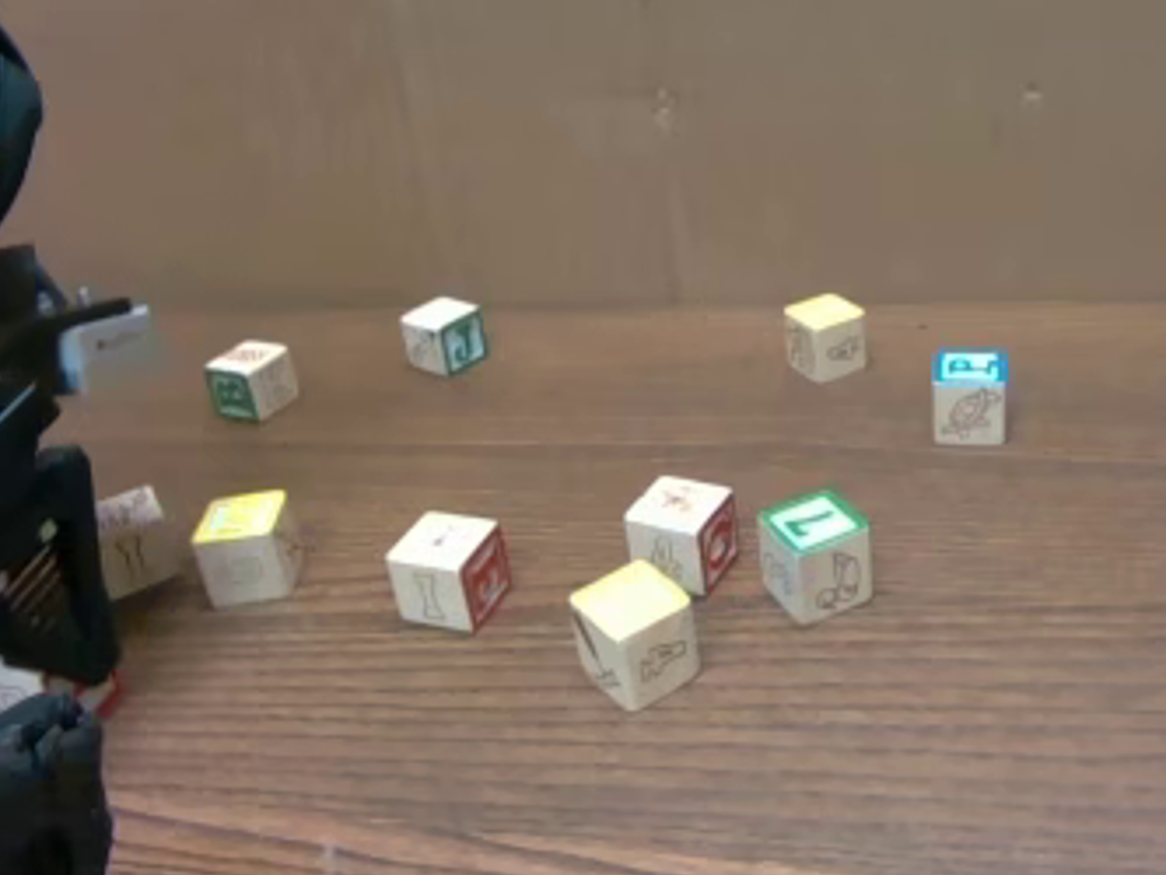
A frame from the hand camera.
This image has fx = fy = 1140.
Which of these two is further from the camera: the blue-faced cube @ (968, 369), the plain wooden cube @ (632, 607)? The blue-faced cube
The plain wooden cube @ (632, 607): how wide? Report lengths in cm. 4 cm
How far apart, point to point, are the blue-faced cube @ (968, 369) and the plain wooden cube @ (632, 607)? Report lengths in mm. 193 mm
